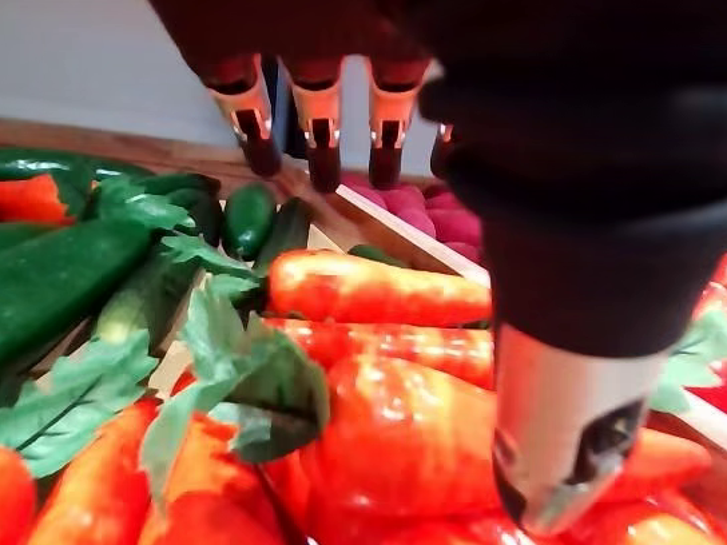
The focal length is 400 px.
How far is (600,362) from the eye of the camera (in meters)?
0.063

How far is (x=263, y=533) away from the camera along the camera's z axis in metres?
0.109

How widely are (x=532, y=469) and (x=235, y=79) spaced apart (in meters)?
0.128

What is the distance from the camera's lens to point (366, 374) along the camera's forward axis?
0.343ft

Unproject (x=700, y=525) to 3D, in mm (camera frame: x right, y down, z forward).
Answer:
(112, 84, 131)

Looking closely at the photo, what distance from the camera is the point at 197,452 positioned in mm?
128

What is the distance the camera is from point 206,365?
10.8 cm

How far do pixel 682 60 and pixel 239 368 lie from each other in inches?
4.01

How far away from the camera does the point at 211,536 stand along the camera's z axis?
0.337 ft

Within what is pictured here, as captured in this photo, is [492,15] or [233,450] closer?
[492,15]

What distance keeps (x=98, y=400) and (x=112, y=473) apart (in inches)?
1.49

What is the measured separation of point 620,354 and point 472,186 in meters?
0.034

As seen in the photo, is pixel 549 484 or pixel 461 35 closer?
pixel 461 35

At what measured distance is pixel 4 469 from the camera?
0.300ft

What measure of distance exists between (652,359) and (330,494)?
0.261 ft

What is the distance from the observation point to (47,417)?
13.1 centimetres

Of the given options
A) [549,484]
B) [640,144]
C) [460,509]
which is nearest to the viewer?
[640,144]

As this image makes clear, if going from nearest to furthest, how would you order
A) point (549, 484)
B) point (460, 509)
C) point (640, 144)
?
point (640, 144)
point (549, 484)
point (460, 509)

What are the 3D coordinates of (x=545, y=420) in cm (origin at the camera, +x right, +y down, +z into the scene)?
(3.2, 2.6, 7.1)

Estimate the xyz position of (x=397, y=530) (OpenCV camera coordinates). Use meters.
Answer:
(0.009, 0.069, 0.107)

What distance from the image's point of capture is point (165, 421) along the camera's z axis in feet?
0.283

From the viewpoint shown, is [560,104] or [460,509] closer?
[560,104]

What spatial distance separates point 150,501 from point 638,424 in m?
0.115
